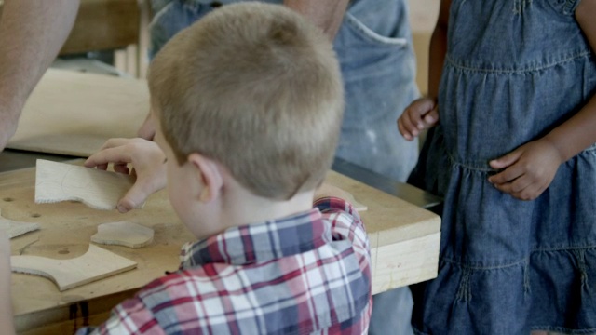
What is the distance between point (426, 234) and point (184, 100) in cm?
53

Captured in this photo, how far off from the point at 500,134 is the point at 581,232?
0.70ft

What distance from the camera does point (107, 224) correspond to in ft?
3.85

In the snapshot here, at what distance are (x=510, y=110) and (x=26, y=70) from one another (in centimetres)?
79

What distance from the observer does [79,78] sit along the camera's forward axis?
212cm

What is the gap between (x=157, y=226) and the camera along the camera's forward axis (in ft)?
3.98

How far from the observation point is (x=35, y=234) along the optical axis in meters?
1.17

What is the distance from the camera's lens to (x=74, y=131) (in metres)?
1.70

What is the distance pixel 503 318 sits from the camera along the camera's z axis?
4.83ft

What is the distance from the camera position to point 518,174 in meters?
1.41

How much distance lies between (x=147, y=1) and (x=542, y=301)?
1.94 metres

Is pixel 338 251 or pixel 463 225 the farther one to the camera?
pixel 463 225

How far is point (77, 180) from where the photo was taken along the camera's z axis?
124 cm

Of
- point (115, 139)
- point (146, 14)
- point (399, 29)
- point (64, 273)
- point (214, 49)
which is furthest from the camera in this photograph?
point (146, 14)

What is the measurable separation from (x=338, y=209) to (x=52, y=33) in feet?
2.25

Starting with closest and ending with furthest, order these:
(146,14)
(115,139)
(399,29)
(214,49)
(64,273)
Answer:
(214,49) → (64,273) → (115,139) → (399,29) → (146,14)

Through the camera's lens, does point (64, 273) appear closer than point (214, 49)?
No

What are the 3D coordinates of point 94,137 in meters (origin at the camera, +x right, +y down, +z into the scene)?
(-0.38, -0.06, 1.67)

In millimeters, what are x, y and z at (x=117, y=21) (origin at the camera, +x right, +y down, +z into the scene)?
(-606, -490, 2986)

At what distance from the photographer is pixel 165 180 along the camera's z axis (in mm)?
1266

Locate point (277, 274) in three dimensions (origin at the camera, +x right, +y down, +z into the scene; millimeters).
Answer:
(-20, 109, 898)

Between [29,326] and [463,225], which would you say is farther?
[463,225]

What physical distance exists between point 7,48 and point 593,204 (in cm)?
100
